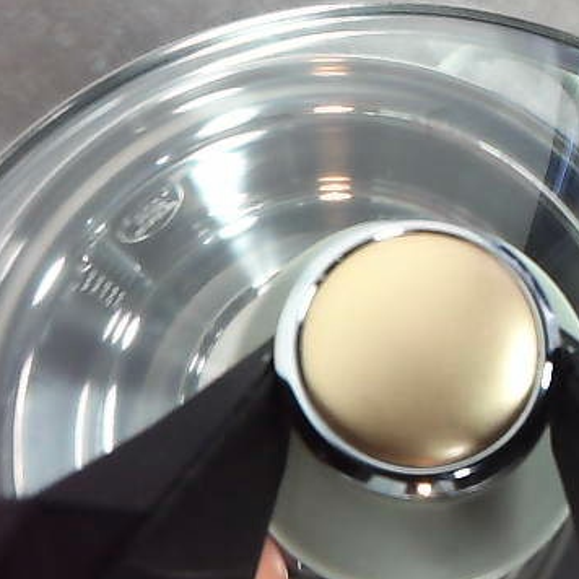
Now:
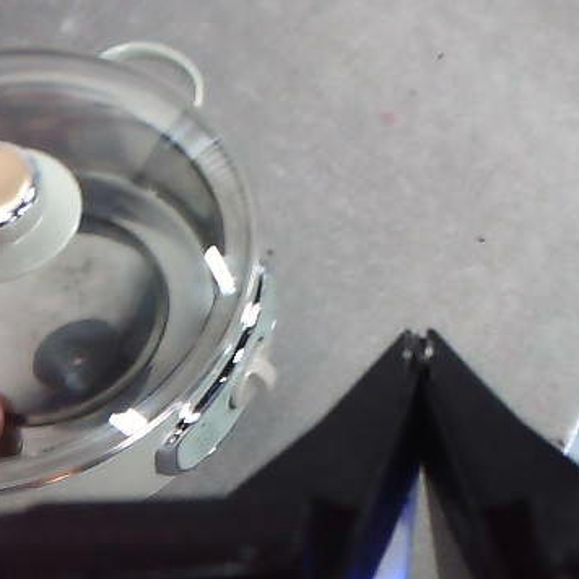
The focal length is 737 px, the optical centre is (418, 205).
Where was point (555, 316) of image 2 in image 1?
out of view
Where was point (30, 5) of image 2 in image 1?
out of view
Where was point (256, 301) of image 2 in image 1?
out of view
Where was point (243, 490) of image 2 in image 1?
on the gripper
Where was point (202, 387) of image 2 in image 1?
out of view
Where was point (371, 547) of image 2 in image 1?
on the gripper
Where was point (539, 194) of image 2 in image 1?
out of view
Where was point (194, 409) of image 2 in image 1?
out of view
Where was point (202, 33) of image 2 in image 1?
out of view
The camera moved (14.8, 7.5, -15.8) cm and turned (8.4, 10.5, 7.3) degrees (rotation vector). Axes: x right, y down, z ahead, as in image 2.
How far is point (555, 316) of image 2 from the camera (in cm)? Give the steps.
Match in image 1: out of view, so can't triangulate
Depth by eye ≈ 56.7 cm
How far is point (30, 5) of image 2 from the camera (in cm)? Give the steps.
Match in image 1: out of view, so can't triangulate
Depth by eye ≈ 60.3 cm
